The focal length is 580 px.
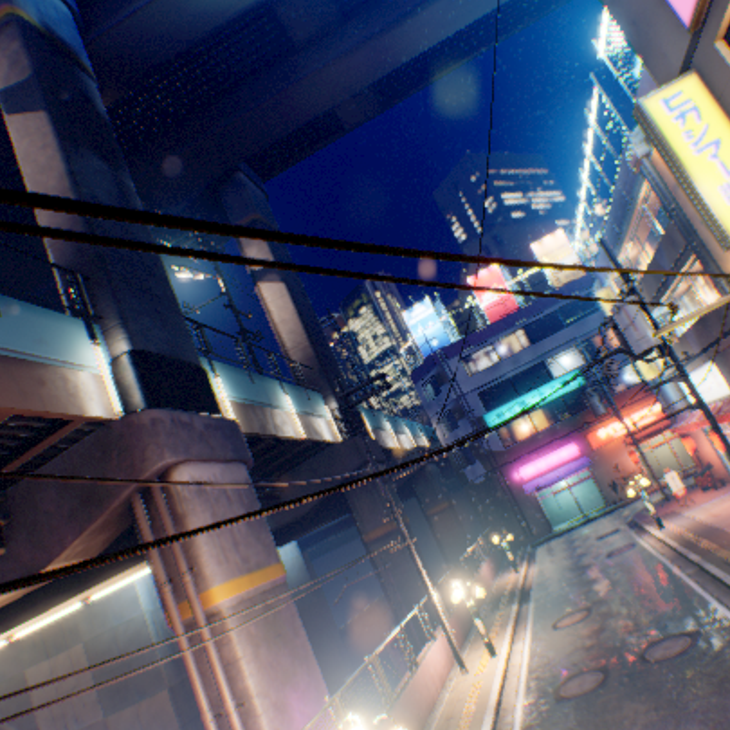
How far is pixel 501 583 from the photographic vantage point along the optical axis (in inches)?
1152

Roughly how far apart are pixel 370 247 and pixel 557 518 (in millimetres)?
45133

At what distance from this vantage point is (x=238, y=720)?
1156 centimetres

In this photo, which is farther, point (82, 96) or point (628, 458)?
point (628, 458)

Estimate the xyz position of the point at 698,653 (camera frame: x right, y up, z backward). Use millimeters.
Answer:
(6782, -5849, -11103)

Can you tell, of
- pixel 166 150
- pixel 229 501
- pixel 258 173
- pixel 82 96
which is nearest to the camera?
pixel 229 501

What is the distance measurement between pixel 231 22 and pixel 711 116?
66.4 ft

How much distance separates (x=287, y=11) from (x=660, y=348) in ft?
66.5

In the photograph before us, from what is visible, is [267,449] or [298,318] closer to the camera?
[267,449]

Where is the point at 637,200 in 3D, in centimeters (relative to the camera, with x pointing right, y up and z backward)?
(985, 590, -2008)

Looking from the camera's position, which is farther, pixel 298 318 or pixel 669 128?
pixel 298 318

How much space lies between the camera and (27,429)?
12666 mm

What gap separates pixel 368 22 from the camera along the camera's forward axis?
25945mm

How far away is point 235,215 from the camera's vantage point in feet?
100

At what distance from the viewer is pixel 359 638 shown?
146 feet

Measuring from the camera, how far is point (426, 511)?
3854 cm

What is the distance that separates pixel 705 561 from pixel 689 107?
13502 millimetres

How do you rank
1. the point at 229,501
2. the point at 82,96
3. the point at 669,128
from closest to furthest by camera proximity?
the point at 669,128 → the point at 229,501 → the point at 82,96

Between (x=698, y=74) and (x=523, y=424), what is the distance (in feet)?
119

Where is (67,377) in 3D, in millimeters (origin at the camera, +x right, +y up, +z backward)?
(-6126, -271, -12568)

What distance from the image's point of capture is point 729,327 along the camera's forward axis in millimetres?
17629

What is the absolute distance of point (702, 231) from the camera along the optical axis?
15837 millimetres

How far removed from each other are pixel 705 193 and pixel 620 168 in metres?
14.0
